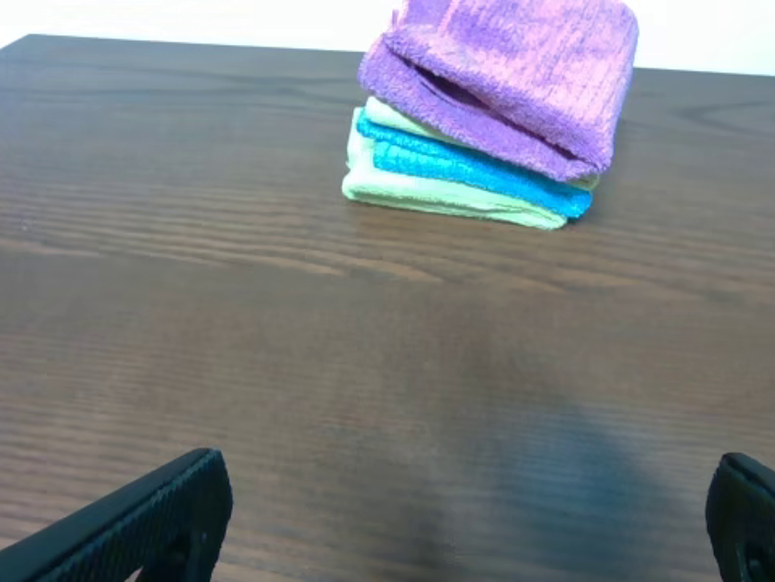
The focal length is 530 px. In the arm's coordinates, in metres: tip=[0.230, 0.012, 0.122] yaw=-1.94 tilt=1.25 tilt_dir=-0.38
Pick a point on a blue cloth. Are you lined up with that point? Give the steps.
Blue cloth: pixel (412, 154)
Going straight down, the gripper lands: below the picture
Offset right in the picture ≈ -0.031 m
Offset up in the picture ≈ 0.257 m
Picture right, in the arm's axes = (cos(yaw), sin(yaw)) = (cos(-1.94), sin(-1.94)) = (-0.361, -0.933)
Picture up, in the arm's axes = (-sin(yaw), cos(yaw)) = (0.933, -0.361)
Move = offset right × picture right + offset up × picture up = -0.031 × (-0.361, -0.933) + 0.257 × (0.933, -0.361) = (0.251, -0.064) m
New position = tip + move = (0.230, 0.012) + (0.251, -0.064) = (0.481, -0.052) m
Distance to move = √(0.251² + (-0.064)²) = 0.259 m
Lined up (within 0.02 m)? 0.259 ≥ 0.02, so no
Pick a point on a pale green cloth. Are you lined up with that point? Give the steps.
Pale green cloth: pixel (380, 110)
Going straight down, the gripper lands: below the picture
Offset right in the picture ≈ -0.051 m
Offset up in the picture ≈ 0.264 m
Picture right, in the arm's axes = (cos(yaw), sin(yaw)) = (cos(-1.94), sin(-1.94)) = (-0.361, -0.933)
Picture up, in the arm's axes = (-sin(yaw), cos(yaw)) = (0.933, -0.361)
Move = offset right × picture right + offset up × picture up = -0.051 × (-0.361, -0.933) + 0.264 × (0.933, -0.361) = (0.265, -0.048) m
New position = tip + move = (0.230, 0.012) + (0.265, -0.048) = (0.495, -0.036) m
Distance to move = √(0.265² + (-0.048)²) = 0.269 m
Lined up (within 0.02 m)? 0.269 ≥ 0.02, so no
